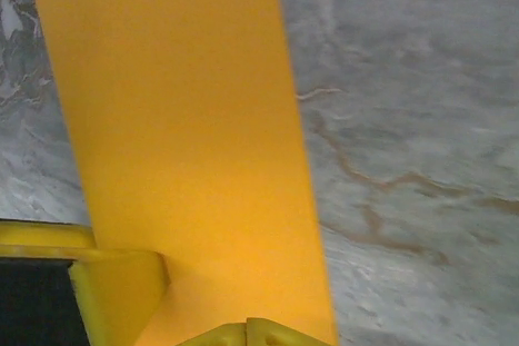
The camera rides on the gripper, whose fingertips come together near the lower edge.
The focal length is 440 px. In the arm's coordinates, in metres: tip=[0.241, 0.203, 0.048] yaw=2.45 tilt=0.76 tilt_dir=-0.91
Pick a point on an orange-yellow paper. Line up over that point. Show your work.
Orange-yellow paper: at (167, 45)
Where the gripper would land: (332, 280)
Gap right in the image ≈ -0.057 m
Gap up in the image ≈ 0.062 m
Image right, in the arm's axes = (cos(yaw), sin(yaw)) = (cos(2.45), sin(2.45)) = (-0.770, 0.638)
Image up, in the arm's axes = (-sin(yaw), cos(yaw)) = (-0.638, -0.770)
Move = gap right × image right + gap up × image up = -0.057 × (-0.770, 0.638) + 0.062 × (-0.638, -0.770) = (0.004, -0.084) m
New position = tip + move = (0.241, 0.203) + (0.004, -0.084) = (0.245, 0.119) m
Length of the move = √(0.004² + (-0.084)²) = 0.084 m
Lined up already (within 0.02 m)? 0.084 ≥ 0.02, so no
